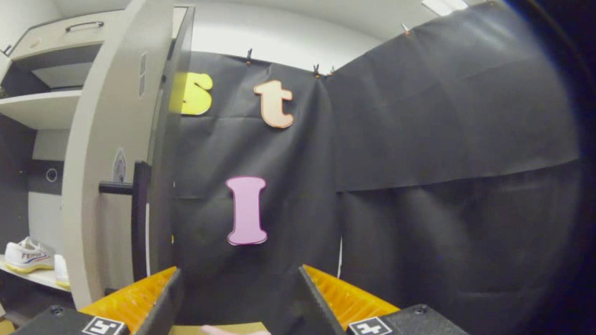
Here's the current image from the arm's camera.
Given the surface at <229, 155> and the surface at <401, 248>, return the one closer to the camera.
[1] the surface at <401, 248>
[2] the surface at <229, 155>
[1]
Is the surface at <199, 129> or is the surface at <117, 112> the farther one from the camera?
[1] the surface at <117, 112>
[2] the surface at <199, 129>
[2]
how far away is the surface at <288, 49> from the camera in this shot
[1] 123.6 cm
[2] 76.1 cm
[1]
What is the depth value of the surface at <262, 301>?
[1] 79.8 cm
[2] 55.5 cm
[3] 164.6 cm
[4] 114.6 cm
[1]
Is distance camera to the surface at <217, 202> smaller than 40 cm?
[1] Yes
[2] No
[2]
What's the as-the-crow-flies distance from the surface at <229, 155> to the surface at <401, 248>?
[1] 52.5 cm
[2] 111.9 cm
[3] 76.6 cm
[3]
